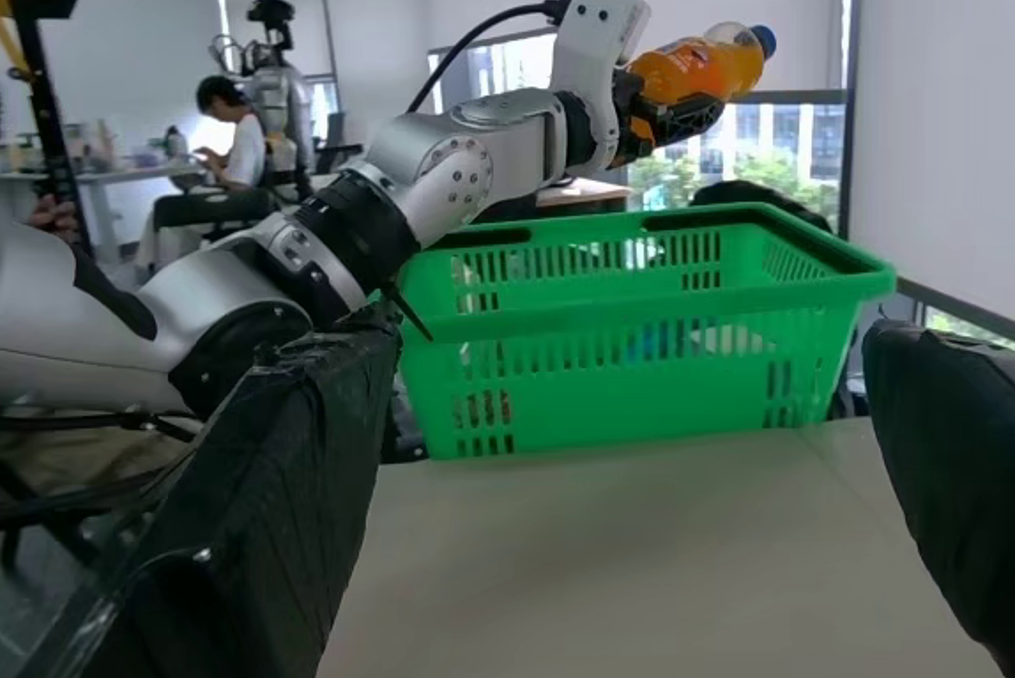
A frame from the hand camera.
the orange bottle at (718, 64) physical width (inches)	1.7
